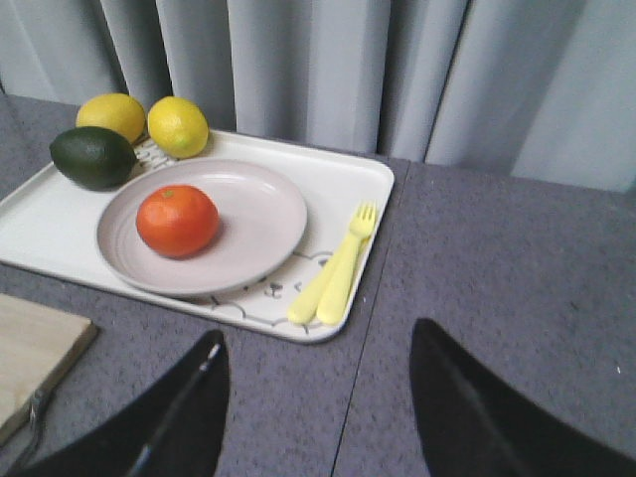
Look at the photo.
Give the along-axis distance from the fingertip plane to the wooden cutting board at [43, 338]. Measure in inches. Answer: 9.2in
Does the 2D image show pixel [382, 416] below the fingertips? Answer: yes
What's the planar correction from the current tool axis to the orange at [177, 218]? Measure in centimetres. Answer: left: 12.4cm, down: 7.3cm
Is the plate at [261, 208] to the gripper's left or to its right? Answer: left
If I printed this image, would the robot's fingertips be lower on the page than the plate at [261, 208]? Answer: yes
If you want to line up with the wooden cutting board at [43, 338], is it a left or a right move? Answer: left
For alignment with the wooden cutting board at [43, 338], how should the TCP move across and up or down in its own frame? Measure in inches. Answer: left: 8.4in, down: 5.7in
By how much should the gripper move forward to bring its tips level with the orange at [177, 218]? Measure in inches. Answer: 12.3in
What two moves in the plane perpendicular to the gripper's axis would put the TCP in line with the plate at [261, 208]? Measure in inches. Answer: left: 2.3in, down: 3.7in
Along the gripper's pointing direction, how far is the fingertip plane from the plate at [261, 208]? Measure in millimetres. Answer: 405mm
